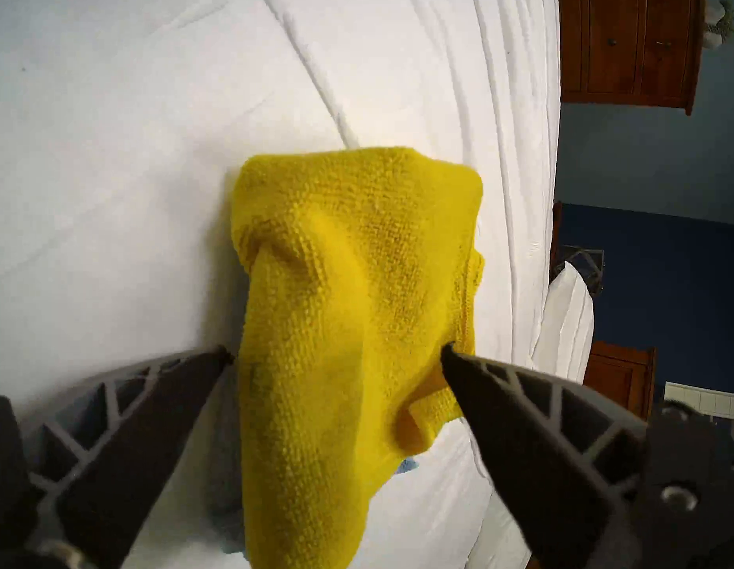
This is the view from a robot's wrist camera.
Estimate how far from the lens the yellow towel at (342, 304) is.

Around 11 centimeters.

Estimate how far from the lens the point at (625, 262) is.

Around 222 centimeters.

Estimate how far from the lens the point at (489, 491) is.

Around 103 centimeters.

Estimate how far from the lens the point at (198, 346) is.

Around 12 centimeters.

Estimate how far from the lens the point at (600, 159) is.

Around 223 centimeters.

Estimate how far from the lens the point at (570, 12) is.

Around 135 centimeters.

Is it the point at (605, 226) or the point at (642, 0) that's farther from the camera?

The point at (605, 226).

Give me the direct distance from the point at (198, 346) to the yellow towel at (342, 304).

Around 5 centimeters.

